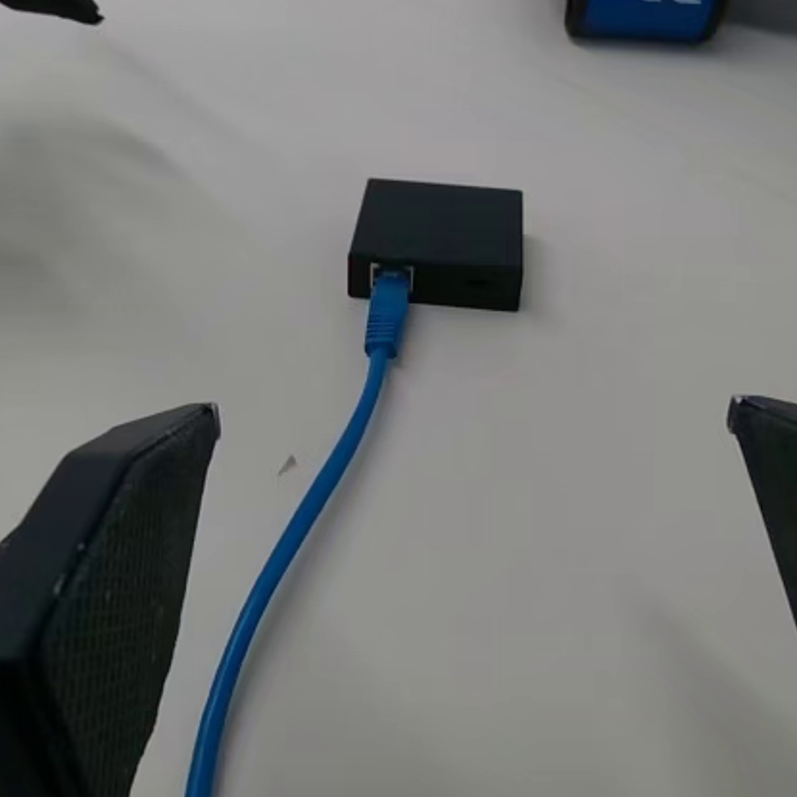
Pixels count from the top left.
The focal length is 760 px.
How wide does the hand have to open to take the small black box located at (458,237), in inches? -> Roughly 2.2 in.
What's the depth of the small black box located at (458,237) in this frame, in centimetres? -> Depth: 25.2 cm.
